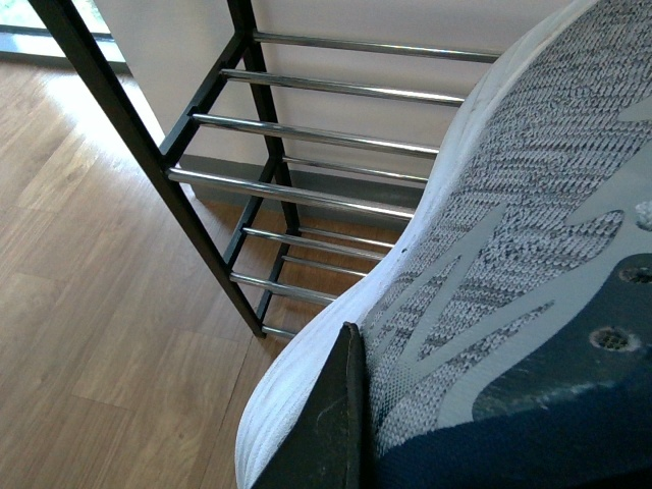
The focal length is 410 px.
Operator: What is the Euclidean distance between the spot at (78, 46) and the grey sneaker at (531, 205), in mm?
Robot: 341 millimetres
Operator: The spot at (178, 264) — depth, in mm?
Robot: 799 millimetres, roughly.
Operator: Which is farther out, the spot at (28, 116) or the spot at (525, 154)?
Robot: I'd go with the spot at (28, 116).
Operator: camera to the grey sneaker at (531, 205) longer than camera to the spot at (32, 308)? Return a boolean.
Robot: false
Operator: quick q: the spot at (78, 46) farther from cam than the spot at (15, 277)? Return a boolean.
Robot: false
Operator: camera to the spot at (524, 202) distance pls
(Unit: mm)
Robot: Around 90 millimetres.
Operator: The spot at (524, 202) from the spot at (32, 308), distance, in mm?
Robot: Straight line: 923 millimetres.
